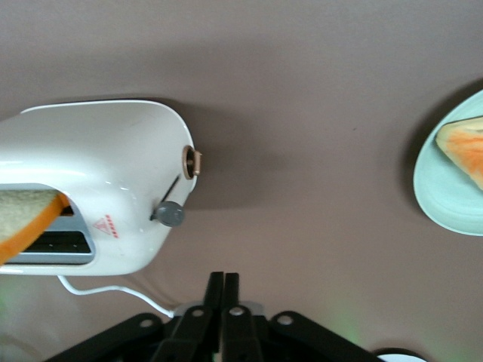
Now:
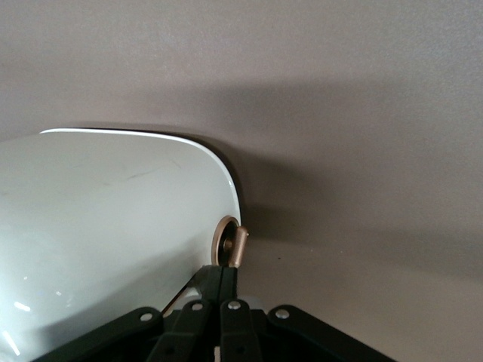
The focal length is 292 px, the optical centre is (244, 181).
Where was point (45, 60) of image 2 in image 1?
[13, 51]
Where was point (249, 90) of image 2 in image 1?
[186, 63]
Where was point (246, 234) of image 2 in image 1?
[200, 154]
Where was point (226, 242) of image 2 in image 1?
[189, 161]
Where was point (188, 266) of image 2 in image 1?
[173, 171]
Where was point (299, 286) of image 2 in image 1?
[237, 185]
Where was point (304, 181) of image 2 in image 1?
[229, 117]
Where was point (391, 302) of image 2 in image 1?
[289, 182]
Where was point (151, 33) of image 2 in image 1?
[109, 28]
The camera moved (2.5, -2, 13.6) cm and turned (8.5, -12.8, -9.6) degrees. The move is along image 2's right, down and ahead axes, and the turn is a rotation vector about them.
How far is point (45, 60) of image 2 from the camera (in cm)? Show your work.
In image 1: (13, 51)
Lens distortion: small
Without the rotation = (13, 51) rotated by (-8.5, 12.8, 9.6) degrees = (129, 87)
Disparity in x = 129 − 45 = 84 px
Pixels from centre = 129 − 244 = -115 px
Depth = (focal length × move right − pixels from centre × move ahead) ÷ disparity = (292 × 2.5 − (-115) × 13.6) ÷ 84 = (730 − (-1564)) ÷ 84 = 2294 ÷ 84 = 27.3 cm
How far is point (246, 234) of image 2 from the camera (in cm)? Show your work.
In image 1: (200, 154)
Lens distortion: small
Without the rotation = (200, 154) rotated by (-8.5, 12.8, 9.6) degrees = (267, 196)
Disparity in y = 196 − 234 = -38 px
Pixels from centre = 196 − 181 = 15 px
Depth = (focal length × move down − pixels from centre × move ahead) ÷ disparity = (292 × (-2) − 15 × 13.6) ÷ (-38) = (-584 − 204) ÷ (-38) = -788 ÷ (-38) = 20.7 cm
